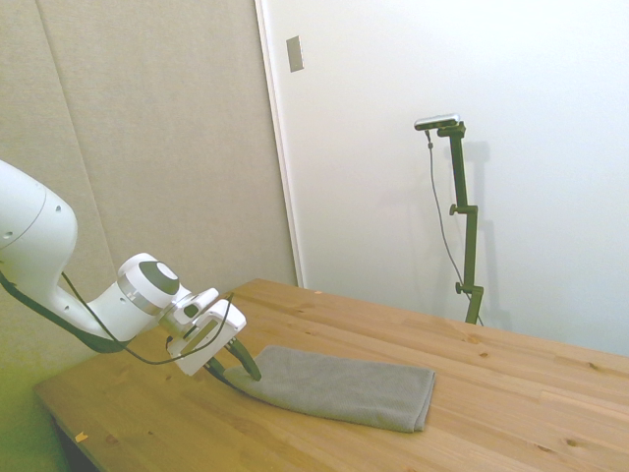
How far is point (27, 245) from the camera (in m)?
0.48
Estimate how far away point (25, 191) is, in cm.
47.2
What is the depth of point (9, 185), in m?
0.46
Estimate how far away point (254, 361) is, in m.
0.79
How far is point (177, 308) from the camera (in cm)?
76.0
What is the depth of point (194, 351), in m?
0.80
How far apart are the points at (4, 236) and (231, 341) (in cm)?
42.2
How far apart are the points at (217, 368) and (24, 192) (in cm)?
49.6
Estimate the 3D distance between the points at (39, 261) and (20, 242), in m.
0.04
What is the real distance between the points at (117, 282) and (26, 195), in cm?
24.8
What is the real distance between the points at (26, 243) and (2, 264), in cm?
5.4
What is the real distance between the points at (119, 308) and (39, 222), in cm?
22.5
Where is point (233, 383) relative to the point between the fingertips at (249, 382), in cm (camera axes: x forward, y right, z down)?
1.0, -3.4, 0.8
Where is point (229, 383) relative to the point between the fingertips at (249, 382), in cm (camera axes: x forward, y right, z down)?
0.5, -4.2, 0.4
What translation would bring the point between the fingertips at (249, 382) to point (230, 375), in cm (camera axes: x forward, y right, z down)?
2.0, -4.3, -0.7
